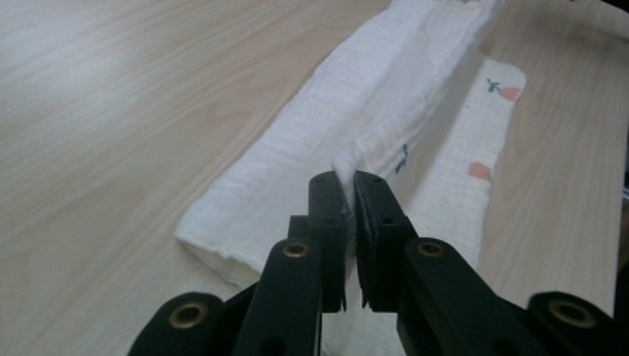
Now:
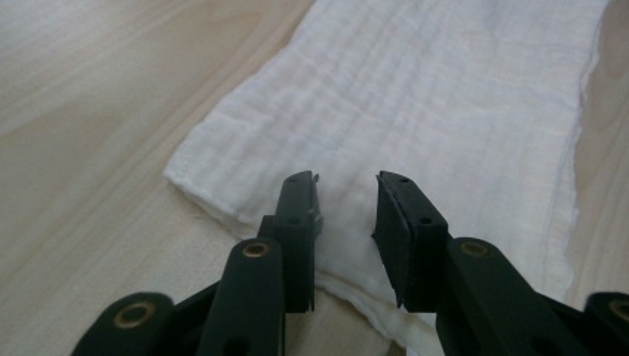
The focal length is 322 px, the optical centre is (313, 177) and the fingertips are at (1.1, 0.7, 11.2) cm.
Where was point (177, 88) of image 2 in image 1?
[186, 169]
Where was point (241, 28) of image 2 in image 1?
[235, 124]
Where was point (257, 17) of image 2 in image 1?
[247, 114]
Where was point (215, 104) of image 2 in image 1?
[213, 181]
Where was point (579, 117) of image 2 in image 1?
[489, 188]
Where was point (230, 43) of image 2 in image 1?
[227, 134]
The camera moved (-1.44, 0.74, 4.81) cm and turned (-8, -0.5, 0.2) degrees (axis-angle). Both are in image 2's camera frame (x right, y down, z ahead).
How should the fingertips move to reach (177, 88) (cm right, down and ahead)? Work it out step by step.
Same point in image 1: (186, 169)
Lens distortion: small
Without the rotation = (186, 169) rotated by (8, 0.5, -0.2) degrees = (187, 124)
Shift in y = 124 - 88 = 36 px
Pixels from centre = 124 - 177 = -53 px
Depth = (focal length · move down - pixels from centre · move ahead) / shift = (322 · 0.74 - (-53) · 4.81) / 36 = (238.28 - (-254.93)) / 36 = 493.21 / 36 = 13.7 cm
Right of the camera = (x - centre x) · depth / focal length = (177 - 313) · 13.7 / 322 = -5.8 cm
Down from the camera = (y - centre y) · depth / focal length = (88 - 177) · 13.7 / 322 = -3.8 cm
From the fingertips = (right, down, depth) - fingertips = (-5.8, -3.8, 13.7) - (1.1, 0.7, 11.2) = (-6.9, -4.5, 2.5) cm
Between the fingers? no
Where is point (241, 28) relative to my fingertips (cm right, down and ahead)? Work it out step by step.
Same point in image 1: (235, 124)
Lens distortion: small
Without the rotation = (235, 124) rotated by (8, 0.5, -0.2) degrees = (235, 77)
Shift in y = 77 - 28 = 49 px
Pixels from centre = 77 - 177 = -100 px
Depth = (focal length · move down - pixels from centre · move ahead) / shift = (322 · 0.74 - (-100) · 4.81) / 49 = (238.28 - (-481)) / 49 = 719.28 / 49 = 14.7 cm
Right of the camera = (x - centre x) · depth / focal length = (241 - 313) · 14.7 / 322 = -3.3 cm
Down from the camera = (y - centre y) · depth / focal length = (28 - 177) · 14.7 / 322 = -6.8 cm
From the fingertips = (right, down, depth) - fingertips = (-3.3, -6.8, 14.7) - (1.1, 0.7, 11.2) = (-4.4, -7.5, 3.5) cm
Between the fingers? no
